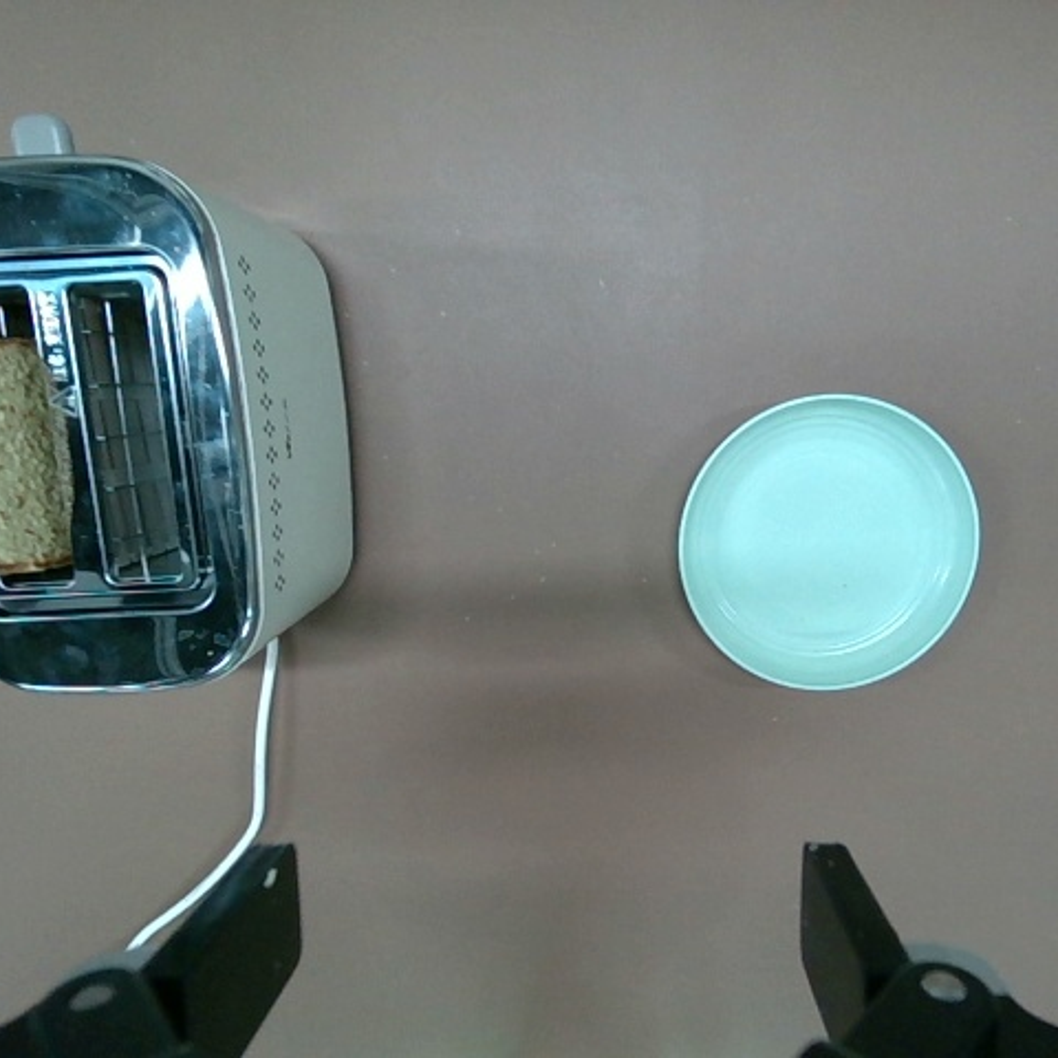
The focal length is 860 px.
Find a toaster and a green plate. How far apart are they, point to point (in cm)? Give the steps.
Toaster: pixel (175, 314), depth ≈ 38.3 cm
Green plate: pixel (832, 530), depth ≈ 57.8 cm
Offset across the image ≈ 36.0 cm
Depth offset = 57.8 − 38.3 = 19.5 cm
Total distance = √(offset across the image² + depth offset²) = √(36.0² + 19.5²) = 40.9 cm
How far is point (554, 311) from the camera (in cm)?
56.0
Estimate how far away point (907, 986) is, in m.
0.10
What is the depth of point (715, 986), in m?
0.64
